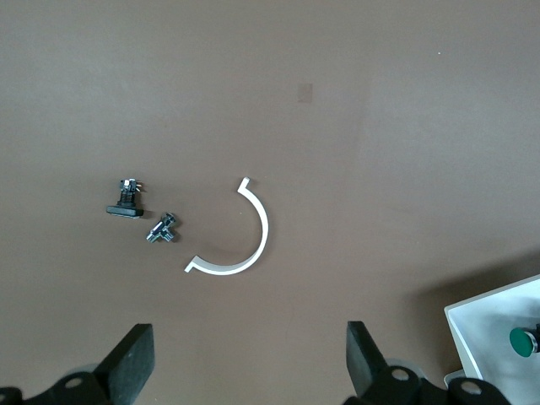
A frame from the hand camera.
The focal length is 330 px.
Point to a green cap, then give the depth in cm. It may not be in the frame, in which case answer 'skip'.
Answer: x=522, y=341, 53.9cm
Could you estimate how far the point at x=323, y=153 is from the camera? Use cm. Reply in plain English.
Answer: The depth of the point at x=323, y=153 is 53.8cm.
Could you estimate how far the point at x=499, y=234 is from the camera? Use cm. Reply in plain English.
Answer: The point at x=499, y=234 has a depth from the camera of 54.9cm.
